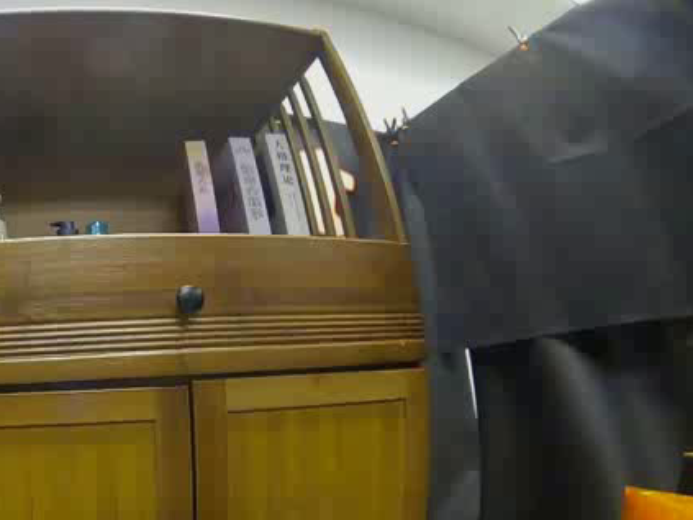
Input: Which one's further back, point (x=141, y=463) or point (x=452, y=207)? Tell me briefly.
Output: Point (x=452, y=207), by depth.
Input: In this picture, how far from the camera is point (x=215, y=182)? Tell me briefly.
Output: It's 78.2 cm away.
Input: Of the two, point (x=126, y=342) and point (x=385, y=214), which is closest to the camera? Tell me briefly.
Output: The nearer one is point (x=126, y=342).
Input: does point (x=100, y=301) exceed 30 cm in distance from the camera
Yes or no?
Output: yes
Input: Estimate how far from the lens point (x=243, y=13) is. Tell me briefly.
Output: Roughly 158.8 cm from the viewpoint.
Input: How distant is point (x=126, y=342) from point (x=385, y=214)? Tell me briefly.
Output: I'd say 35.5 cm.
